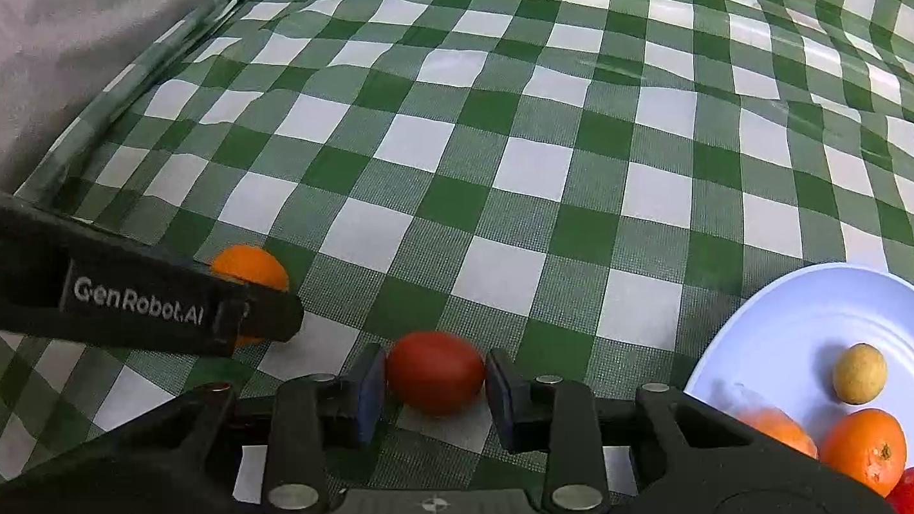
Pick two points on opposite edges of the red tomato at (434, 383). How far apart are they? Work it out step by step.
True size ≈ 2.6 cm
Edges: (434, 330), (434, 416)
Apparent size = 416 - 330 = 86 px
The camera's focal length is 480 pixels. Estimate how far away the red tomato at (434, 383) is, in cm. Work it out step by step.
Depth = focal length × true size / apparent size = 480 × 2.6 / 86 = 14.5 cm
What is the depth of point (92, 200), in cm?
24.2
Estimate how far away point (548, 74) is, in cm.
25.6
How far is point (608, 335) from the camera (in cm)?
17.9
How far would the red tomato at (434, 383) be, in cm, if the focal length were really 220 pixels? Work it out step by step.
Depth = focal length × true size / apparent size = 220 × 2.6 / 86 = 6.7 cm
